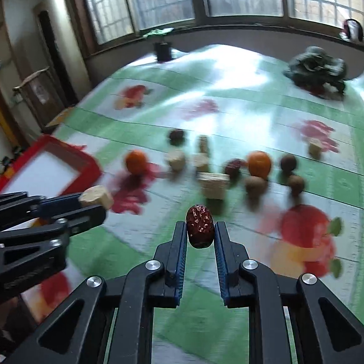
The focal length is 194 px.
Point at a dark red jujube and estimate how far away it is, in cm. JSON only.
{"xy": [200, 229], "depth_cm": 11.3}
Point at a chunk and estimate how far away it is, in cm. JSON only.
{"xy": [97, 196], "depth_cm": 15.3}
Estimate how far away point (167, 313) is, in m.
0.133
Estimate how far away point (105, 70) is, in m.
1.576
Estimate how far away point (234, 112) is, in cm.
32.5
